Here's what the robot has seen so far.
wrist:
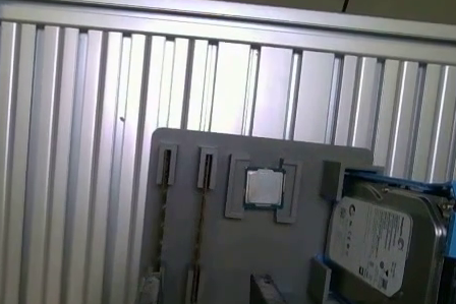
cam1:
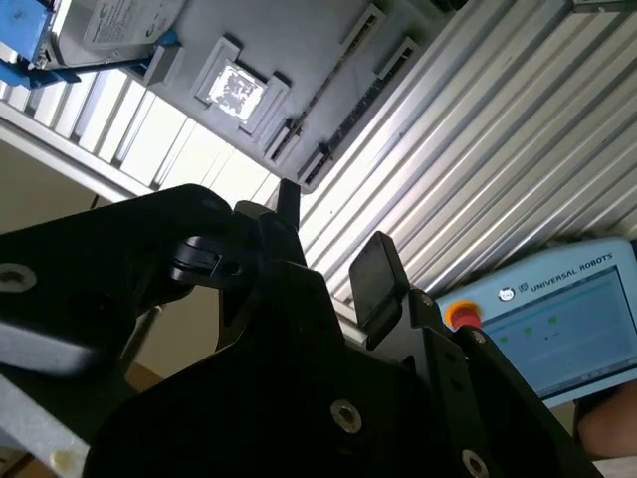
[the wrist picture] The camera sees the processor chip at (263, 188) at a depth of 14.2 inches.
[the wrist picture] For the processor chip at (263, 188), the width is 1.4 inches.
